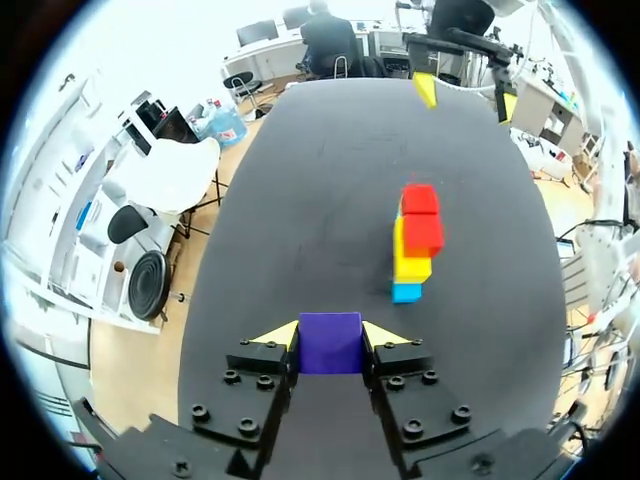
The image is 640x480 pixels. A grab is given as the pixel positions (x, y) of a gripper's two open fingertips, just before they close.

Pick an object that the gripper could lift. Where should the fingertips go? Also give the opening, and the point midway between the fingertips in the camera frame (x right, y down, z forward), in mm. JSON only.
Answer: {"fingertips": [[378, 240], [447, 228]], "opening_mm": 77, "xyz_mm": [85, -10, 198]}

